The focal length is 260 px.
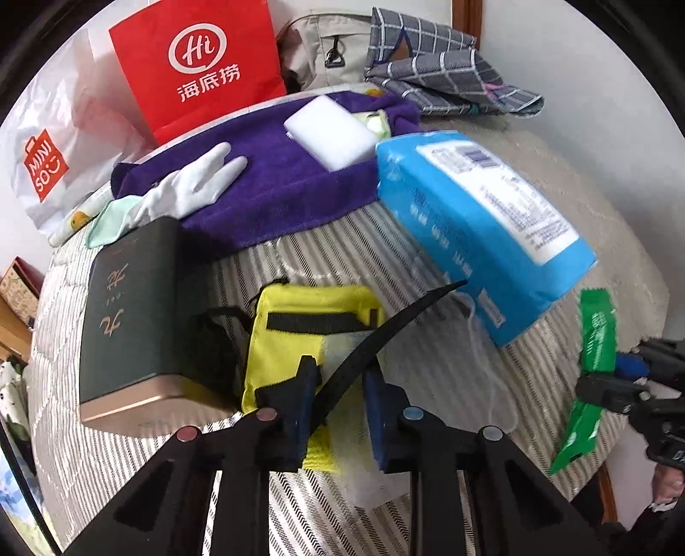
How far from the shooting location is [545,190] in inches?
8.97

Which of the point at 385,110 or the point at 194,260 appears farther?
the point at 385,110

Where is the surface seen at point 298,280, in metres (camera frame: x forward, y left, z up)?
(0.181, 0.027, 0.012)

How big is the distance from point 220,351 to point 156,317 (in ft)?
0.13

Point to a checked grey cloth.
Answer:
(436, 64)

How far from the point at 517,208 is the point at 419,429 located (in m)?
0.14

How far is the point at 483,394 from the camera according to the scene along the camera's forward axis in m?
0.13

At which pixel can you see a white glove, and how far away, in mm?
[192,183], 203 mm

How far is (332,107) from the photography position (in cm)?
19.3

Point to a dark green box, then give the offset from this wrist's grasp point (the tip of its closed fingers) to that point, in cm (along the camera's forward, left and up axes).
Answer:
[128, 316], offset (-3.0, 10.4, 2.5)

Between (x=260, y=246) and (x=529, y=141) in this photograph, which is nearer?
(x=260, y=246)

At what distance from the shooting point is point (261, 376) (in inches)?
5.30

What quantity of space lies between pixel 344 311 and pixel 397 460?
9.0 cm

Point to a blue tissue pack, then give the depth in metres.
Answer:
(483, 223), 0.120 metres

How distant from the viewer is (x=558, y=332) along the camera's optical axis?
146mm

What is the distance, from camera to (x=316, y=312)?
0.14m

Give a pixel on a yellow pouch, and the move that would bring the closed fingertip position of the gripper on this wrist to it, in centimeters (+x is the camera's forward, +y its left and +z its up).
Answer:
(299, 337), offset (1.4, 2.1, 1.2)

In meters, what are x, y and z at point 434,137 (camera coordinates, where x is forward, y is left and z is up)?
(0.165, -0.074, 0.122)

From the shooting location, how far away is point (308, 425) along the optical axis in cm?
8.2

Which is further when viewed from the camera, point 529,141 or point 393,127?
point 529,141

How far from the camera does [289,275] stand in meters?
0.18

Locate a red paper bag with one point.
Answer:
(192, 64)

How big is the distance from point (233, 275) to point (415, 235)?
0.457 ft
